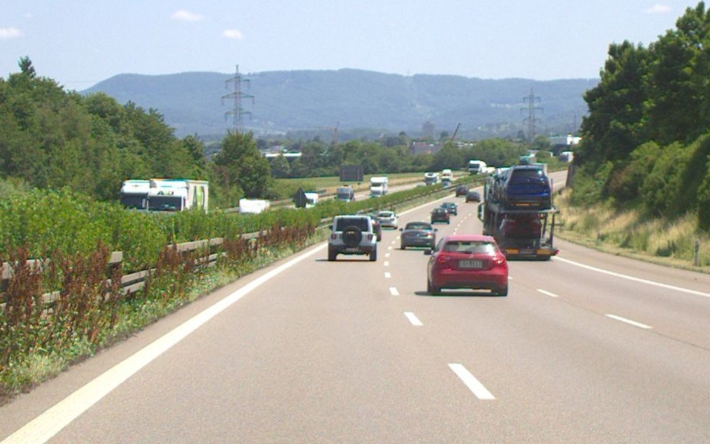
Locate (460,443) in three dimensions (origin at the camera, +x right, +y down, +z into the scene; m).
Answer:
(0.76, 1.58, 18.27)

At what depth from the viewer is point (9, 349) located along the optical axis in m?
20.5

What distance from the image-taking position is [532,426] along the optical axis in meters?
19.6

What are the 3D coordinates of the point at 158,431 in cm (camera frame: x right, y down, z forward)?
(-146, 155, 1884)

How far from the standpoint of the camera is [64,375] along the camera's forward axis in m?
24.6

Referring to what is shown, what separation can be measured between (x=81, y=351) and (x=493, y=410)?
7702 millimetres

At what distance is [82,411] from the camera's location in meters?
20.6

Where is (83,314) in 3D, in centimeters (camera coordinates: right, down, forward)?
(-301, 102, 2819)

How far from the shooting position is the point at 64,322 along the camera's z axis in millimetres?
26657

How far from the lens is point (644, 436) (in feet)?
61.9

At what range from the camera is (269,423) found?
1981cm

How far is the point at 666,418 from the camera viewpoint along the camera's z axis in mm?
20872

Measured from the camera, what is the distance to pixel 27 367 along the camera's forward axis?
2257cm
